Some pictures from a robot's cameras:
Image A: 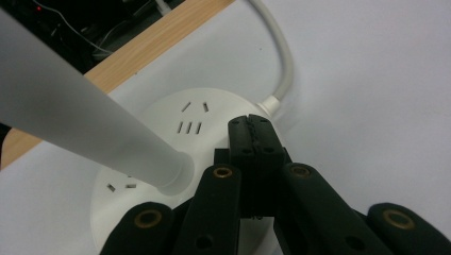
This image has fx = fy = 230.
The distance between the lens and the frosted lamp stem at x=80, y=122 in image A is 69 millimetres.
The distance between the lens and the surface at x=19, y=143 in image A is 274 millimetres.
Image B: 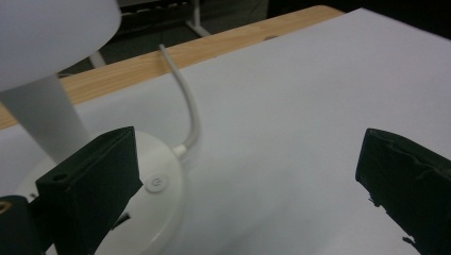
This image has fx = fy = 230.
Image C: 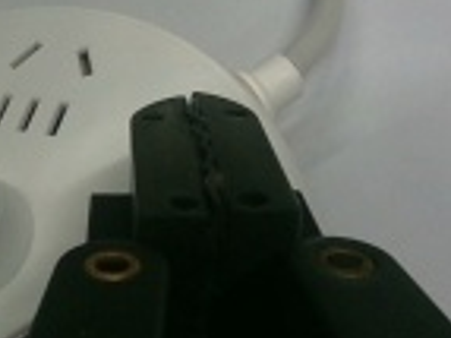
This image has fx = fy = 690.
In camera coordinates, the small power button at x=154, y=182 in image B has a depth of 169 millimetres.
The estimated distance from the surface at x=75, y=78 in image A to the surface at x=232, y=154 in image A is 53 millimetres.
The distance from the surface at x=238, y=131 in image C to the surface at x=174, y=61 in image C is 41 millimetres.
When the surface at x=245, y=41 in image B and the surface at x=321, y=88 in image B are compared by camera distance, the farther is the surface at x=245, y=41 in image B.
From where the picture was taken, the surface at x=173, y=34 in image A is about 275 millimetres away.
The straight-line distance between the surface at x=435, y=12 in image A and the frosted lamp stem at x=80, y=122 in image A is 211 millimetres.
